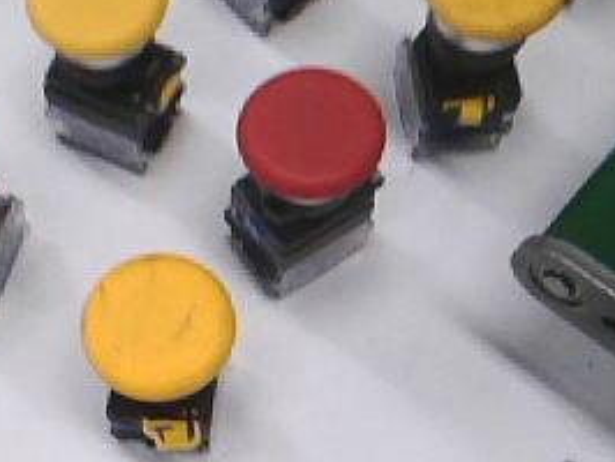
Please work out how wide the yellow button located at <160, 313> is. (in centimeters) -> 3.7 cm
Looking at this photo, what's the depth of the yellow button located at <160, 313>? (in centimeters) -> 27.6 cm
